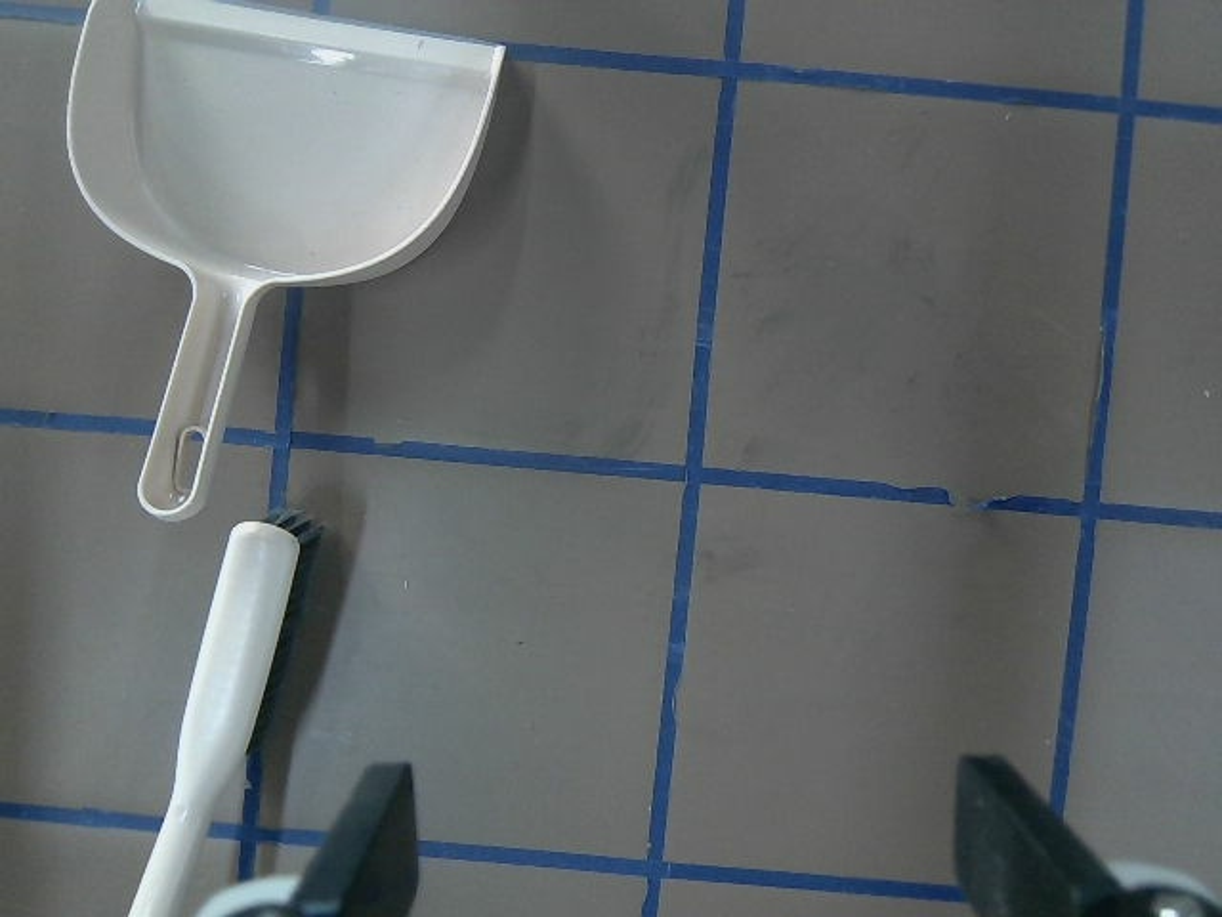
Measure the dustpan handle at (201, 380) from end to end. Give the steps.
Physical size ~ 12.7 cm
Endpoints: (165, 519), (228, 283)
Size in the image = sqrt((228 - 165)**2 + (519 - 283)**2) = 244 px
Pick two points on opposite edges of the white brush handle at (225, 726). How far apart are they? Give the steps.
Physical size ~ 3.6 cm
Endpoints: (183, 716), (250, 733)
Size in the image = sqrt((250 - 183)**2 + (733 - 716)**2) = 69 px
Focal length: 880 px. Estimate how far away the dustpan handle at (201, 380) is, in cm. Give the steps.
Distance from the camera = focal length * physical size / size in the image = 880 * 12.7 / 244 = 45.8 cm
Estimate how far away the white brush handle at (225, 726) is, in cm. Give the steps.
Distance from the camera = focal length * physical size / size in the image = 880 * 3.6 / 69 = 45.9 cm
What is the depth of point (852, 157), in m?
0.517
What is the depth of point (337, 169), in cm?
51.7
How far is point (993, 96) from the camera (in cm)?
51.6
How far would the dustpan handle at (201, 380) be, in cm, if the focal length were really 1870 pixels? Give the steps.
Distance from the camera = focal length * physical size / size in the image = 1870 * 12.7 / 244 = 97.3 cm
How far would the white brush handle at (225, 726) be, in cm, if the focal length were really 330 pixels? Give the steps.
Distance from the camera = focal length * physical size / size in the image = 330 * 3.6 / 69 = 17.2 cm
